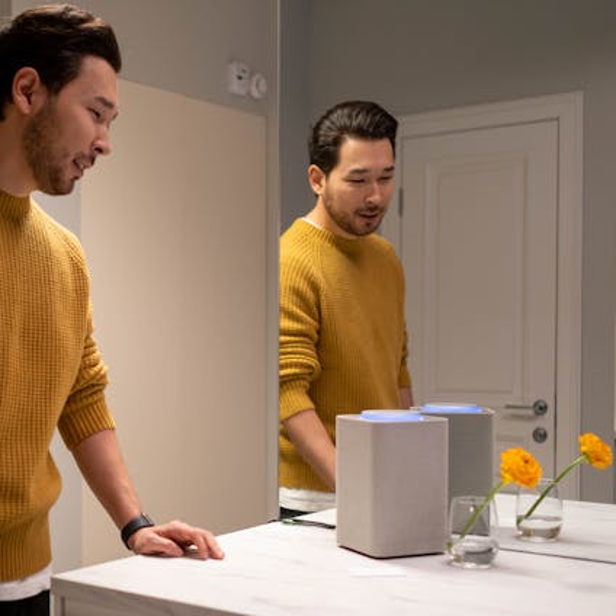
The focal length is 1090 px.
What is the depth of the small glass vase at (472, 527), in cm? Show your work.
Endpoints: (472, 495), (472, 568)
Real size ≈ 10.2 cm
Size in the image = 568 − 495 = 73 px
Distance from the camera = focal length × real size ÷ size in the image = 1090 × 10.2 ÷ 73 = 152.3 cm
